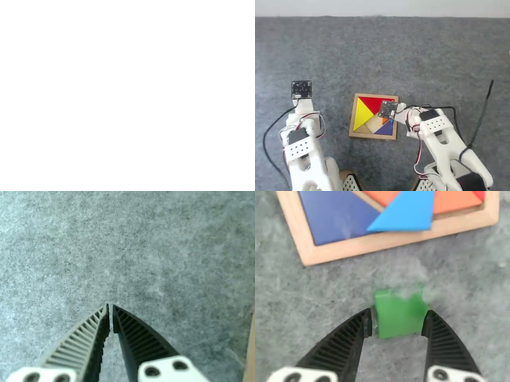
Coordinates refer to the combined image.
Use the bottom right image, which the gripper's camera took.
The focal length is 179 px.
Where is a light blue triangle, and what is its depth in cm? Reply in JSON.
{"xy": [408, 211], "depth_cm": 9.3}
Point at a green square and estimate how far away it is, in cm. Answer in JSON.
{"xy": [399, 312], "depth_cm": 12.3}
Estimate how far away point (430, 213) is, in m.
0.094
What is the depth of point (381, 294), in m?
0.118
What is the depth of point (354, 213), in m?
0.098
